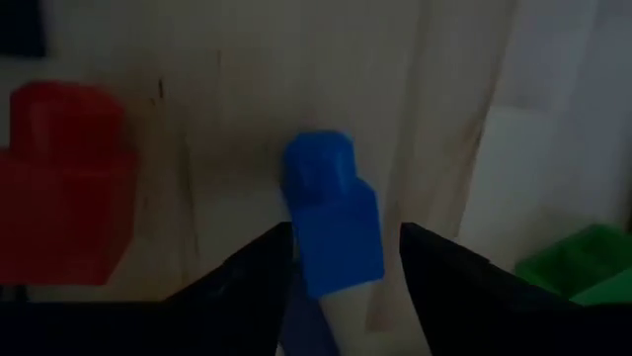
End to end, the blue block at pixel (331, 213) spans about six centimetres.
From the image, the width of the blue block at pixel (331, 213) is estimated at three centimetres.
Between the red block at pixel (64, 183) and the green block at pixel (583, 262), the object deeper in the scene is the green block.
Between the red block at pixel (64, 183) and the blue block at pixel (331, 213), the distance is eight centimetres.
